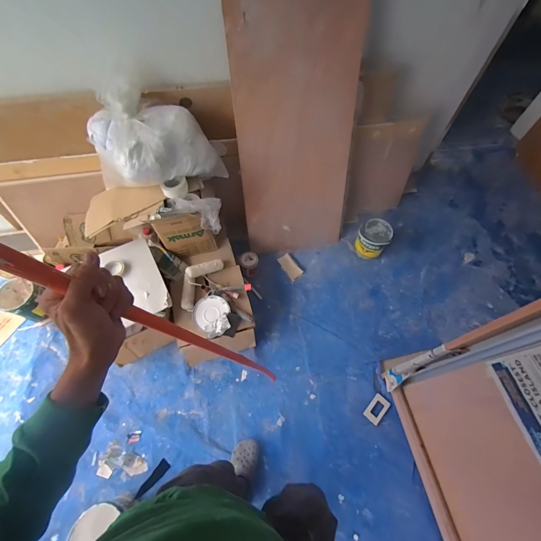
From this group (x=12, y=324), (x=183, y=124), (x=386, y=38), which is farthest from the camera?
(x=12, y=324)

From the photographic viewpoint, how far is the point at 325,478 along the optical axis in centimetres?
123.2

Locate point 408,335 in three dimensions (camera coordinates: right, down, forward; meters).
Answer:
(0.730, 0.344, 1.542)

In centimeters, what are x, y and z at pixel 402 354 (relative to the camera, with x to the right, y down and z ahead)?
(68.8, 43.5, 151.5)

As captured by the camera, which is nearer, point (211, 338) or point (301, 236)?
point (211, 338)

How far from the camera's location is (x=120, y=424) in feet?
4.318

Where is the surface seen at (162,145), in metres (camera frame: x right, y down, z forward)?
(-0.433, -0.501, 1.119)

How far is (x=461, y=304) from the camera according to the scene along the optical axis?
1.582 meters

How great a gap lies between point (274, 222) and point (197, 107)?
0.688 metres

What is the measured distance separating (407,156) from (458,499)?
1.606 m

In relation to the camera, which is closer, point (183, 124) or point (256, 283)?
point (183, 124)

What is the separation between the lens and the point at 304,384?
1409 millimetres

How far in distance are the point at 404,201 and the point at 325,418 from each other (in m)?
1.458

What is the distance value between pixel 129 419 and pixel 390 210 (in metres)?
1.894

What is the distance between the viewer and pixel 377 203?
1813 millimetres

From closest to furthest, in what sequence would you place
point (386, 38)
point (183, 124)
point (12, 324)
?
point (183, 124) → point (386, 38) → point (12, 324)

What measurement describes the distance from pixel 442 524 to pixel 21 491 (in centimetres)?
143.6

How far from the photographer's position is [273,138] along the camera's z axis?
4.527 ft

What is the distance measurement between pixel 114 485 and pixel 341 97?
6.366 ft

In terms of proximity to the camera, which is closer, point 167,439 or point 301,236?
point 167,439

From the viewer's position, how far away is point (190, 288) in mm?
1369

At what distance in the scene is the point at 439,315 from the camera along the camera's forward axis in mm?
1569

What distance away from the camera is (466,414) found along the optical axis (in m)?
1.100
